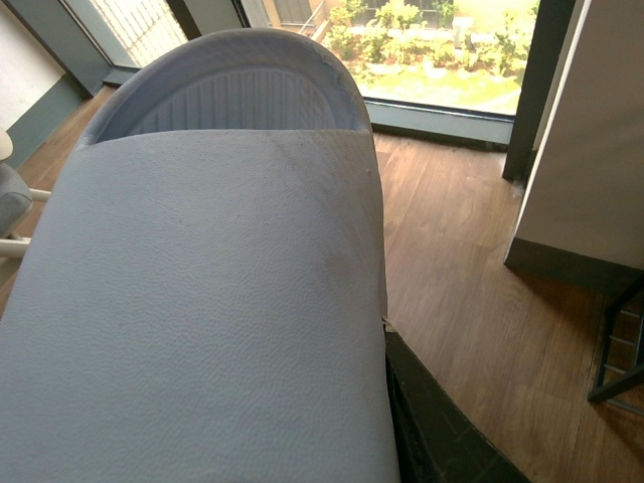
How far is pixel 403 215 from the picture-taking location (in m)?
0.943

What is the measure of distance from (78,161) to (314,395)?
63 mm

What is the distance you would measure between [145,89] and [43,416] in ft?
0.233

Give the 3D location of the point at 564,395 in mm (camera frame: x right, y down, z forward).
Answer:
(410, 252, 672)

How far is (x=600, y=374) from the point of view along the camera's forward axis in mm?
666

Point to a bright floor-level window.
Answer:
(433, 51)

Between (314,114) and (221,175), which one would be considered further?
(314,114)

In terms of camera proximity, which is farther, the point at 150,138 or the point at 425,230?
the point at 425,230

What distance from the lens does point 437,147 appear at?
1.030 meters

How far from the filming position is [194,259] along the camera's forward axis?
6.4 cm

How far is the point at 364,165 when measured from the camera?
8.3 cm

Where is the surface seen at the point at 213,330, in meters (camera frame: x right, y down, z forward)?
(-0.016, 0.013, 0.061)

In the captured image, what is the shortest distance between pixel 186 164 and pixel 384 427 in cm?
5.7

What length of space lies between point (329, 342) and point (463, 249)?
85.1 centimetres

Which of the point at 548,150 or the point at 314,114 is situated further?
the point at 548,150

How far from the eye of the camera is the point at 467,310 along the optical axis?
0.787 metres

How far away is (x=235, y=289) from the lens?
0.206 ft

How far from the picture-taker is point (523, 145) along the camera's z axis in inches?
34.46
